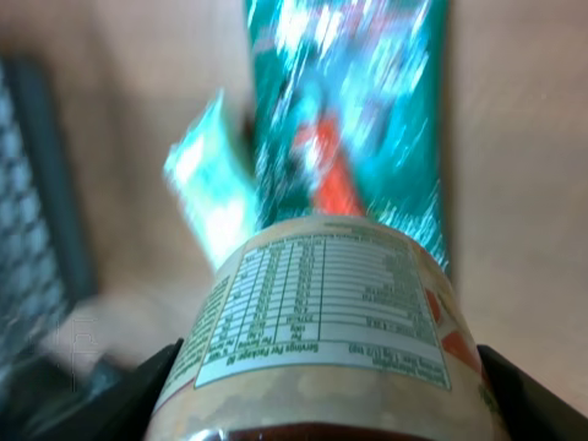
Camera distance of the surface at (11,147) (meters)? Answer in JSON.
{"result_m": 0.464}
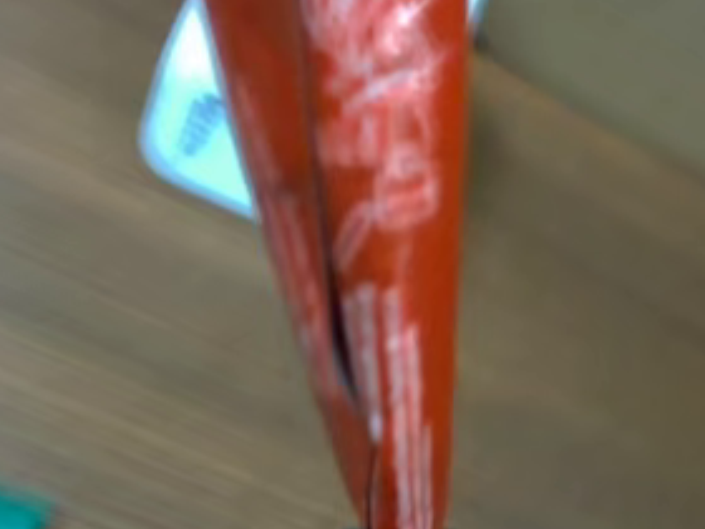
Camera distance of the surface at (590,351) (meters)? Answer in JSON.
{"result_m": 0.345}
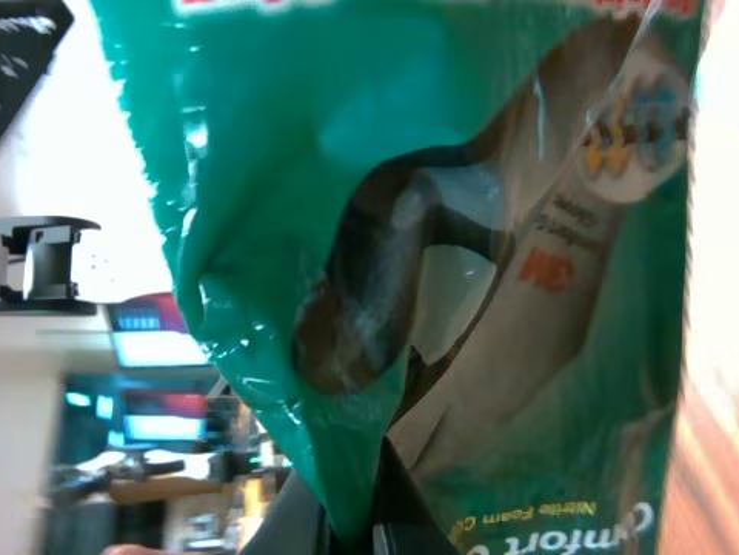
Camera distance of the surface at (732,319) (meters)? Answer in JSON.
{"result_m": 0.237}
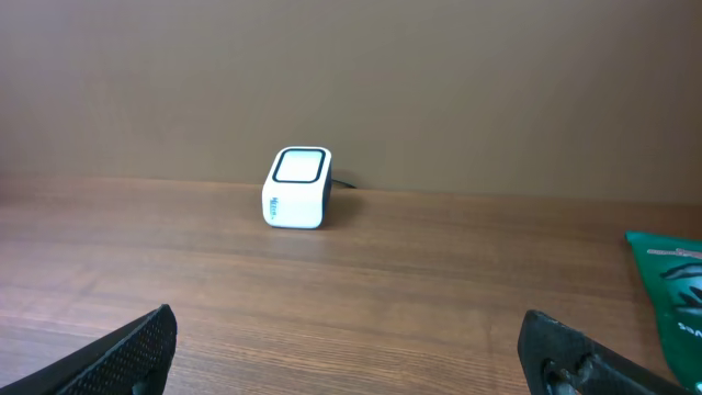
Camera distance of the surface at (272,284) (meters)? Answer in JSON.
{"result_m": 0.409}
